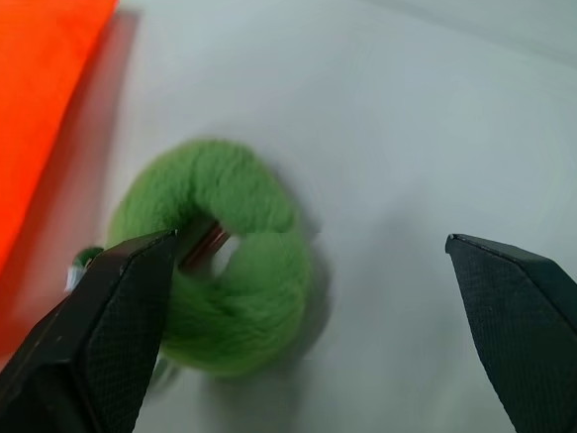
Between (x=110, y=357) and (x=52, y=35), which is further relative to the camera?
(x=52, y=35)

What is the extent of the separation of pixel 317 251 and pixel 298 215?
14mm

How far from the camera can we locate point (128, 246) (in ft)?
0.26

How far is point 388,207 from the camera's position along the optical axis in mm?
128

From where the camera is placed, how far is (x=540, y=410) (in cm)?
6.9

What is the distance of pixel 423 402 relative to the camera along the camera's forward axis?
0.09m

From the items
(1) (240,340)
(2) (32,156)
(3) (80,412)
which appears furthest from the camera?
(2) (32,156)

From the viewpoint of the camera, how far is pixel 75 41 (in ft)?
0.56

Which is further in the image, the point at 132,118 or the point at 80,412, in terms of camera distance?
the point at 132,118

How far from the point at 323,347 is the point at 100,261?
2.60 inches

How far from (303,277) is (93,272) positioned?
0.06 metres

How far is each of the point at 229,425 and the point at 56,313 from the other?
0.06 m

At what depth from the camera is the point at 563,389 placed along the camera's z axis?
64mm

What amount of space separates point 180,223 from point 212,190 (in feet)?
0.04

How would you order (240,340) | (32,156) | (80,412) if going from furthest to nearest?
(32,156) → (240,340) → (80,412)

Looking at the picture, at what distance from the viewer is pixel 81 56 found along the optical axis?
16.8cm

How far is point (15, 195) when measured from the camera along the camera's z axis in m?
0.13

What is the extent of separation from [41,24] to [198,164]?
0.12 metres

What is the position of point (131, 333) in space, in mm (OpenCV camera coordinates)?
(-28, 21, 69)

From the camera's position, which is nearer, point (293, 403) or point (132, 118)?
point (293, 403)

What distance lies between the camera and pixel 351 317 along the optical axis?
0.11m

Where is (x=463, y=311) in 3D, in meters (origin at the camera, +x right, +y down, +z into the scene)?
(0.044, 0.024, 0.101)

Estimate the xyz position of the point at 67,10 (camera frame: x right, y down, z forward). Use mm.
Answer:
(-102, -95, 176)
